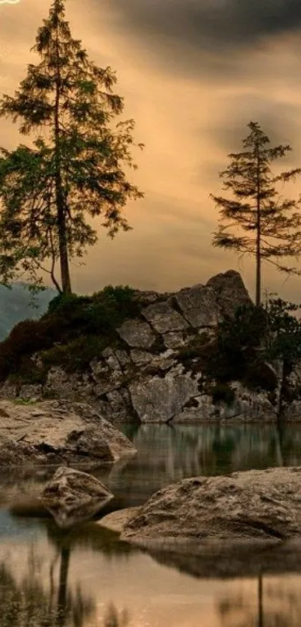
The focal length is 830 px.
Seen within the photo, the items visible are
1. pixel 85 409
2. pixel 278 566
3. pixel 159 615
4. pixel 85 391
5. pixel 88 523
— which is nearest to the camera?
pixel 159 615

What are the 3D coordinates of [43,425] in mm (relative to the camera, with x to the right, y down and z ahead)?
(-2423, 2533, 18766)

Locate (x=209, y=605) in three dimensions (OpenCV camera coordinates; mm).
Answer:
(455, 2248, 6375)

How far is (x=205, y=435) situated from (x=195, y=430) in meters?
2.81

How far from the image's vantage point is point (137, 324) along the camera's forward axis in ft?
146

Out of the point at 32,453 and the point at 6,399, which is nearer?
the point at 32,453

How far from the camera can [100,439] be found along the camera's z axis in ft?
61.2

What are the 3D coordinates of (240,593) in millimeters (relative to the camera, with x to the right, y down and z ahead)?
(733, 2286, 6762)

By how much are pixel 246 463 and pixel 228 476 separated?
6787 millimetres

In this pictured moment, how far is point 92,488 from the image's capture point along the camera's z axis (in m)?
12.4

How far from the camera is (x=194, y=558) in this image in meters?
8.07

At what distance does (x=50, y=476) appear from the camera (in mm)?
15133

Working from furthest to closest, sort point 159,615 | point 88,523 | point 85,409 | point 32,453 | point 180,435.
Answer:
point 180,435, point 85,409, point 32,453, point 88,523, point 159,615

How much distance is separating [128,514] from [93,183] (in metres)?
41.1

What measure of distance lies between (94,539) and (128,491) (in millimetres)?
3982

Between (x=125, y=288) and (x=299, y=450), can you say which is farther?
(x=125, y=288)

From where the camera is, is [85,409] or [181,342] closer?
[85,409]

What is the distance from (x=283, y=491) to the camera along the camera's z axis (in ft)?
32.3

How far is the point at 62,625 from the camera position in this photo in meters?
5.82

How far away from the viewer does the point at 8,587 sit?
6.91 m

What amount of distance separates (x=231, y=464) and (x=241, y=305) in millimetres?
29510

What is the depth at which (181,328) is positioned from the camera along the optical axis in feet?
144

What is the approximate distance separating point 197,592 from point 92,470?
9.57 meters
